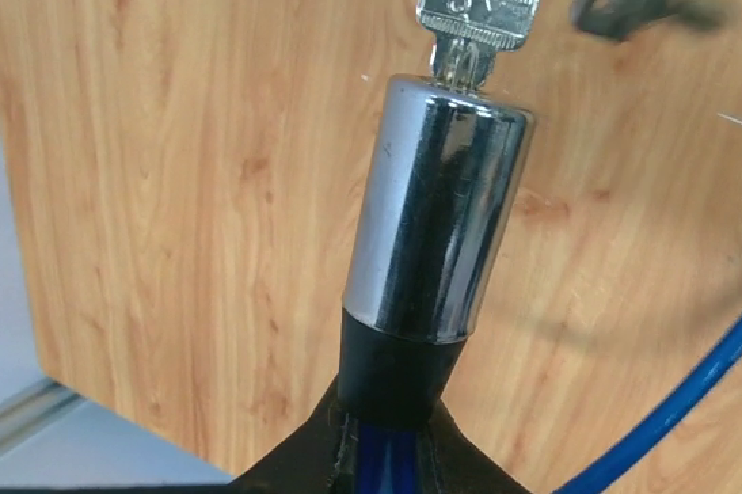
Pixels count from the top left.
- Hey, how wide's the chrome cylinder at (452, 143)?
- approximately 0.022 metres
